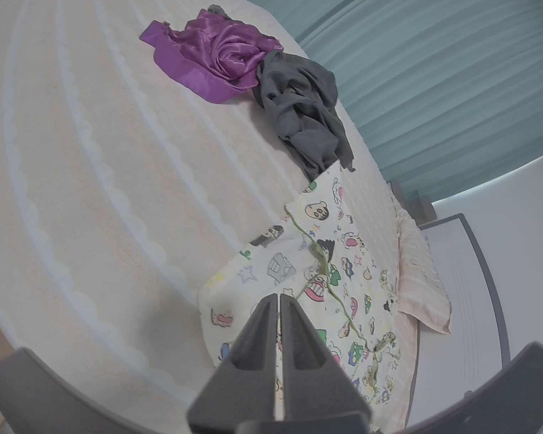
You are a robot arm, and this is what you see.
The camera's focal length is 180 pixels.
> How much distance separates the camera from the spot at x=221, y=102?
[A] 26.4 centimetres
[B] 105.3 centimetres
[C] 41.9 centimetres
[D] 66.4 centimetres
A
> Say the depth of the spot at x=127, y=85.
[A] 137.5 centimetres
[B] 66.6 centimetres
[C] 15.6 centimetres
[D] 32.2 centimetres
C
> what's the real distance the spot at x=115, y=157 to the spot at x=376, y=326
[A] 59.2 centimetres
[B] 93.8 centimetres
A
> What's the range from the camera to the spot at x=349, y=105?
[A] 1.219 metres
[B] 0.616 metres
A
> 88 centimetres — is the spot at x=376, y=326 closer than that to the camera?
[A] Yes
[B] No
A
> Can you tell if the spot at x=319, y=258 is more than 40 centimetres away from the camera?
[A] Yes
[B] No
B
